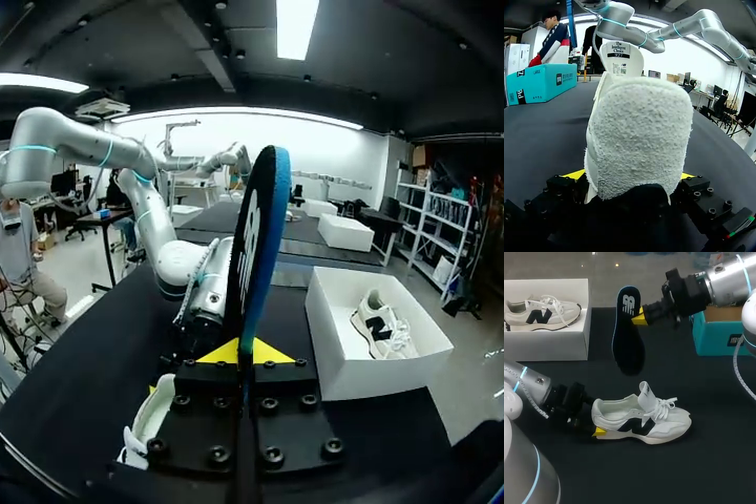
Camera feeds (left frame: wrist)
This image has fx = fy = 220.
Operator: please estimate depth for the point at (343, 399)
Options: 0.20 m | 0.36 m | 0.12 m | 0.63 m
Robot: 0.36 m
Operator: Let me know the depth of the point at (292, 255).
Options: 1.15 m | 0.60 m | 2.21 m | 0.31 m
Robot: 1.15 m
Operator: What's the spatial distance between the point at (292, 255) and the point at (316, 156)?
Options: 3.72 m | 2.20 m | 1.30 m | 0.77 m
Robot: 3.72 m
